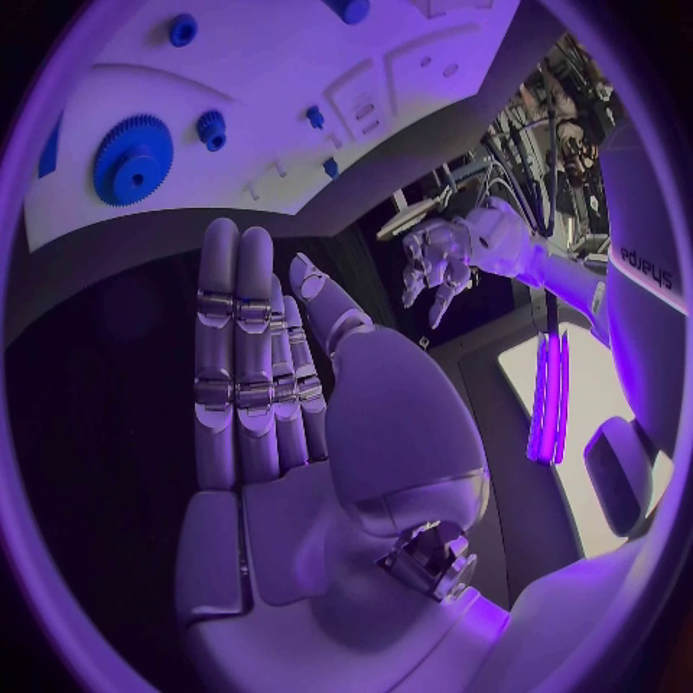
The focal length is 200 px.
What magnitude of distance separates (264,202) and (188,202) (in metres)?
0.127

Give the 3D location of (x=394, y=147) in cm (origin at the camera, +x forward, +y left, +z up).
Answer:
(28.7, -10.1, 30.0)

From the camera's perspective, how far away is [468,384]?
2.122 meters

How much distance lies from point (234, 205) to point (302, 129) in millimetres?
118

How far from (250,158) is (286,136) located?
0.137ft

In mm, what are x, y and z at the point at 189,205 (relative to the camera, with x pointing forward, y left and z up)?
(150, 162, 121)

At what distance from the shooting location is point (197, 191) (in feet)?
0.463

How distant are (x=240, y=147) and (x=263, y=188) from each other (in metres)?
0.085

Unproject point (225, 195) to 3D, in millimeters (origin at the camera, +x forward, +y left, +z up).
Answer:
(179, 136, 142)

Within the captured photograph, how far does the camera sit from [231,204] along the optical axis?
7.95 inches

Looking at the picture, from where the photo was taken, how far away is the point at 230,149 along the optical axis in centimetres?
12.6

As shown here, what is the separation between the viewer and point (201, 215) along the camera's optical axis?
7.20 inches

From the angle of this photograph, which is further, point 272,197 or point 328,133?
point 272,197

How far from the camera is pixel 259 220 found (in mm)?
295

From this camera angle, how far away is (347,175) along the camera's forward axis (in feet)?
1.043

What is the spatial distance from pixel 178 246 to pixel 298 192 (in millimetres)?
198

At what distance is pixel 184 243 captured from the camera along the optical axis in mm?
201

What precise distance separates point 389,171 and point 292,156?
304 mm

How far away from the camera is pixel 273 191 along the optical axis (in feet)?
0.778
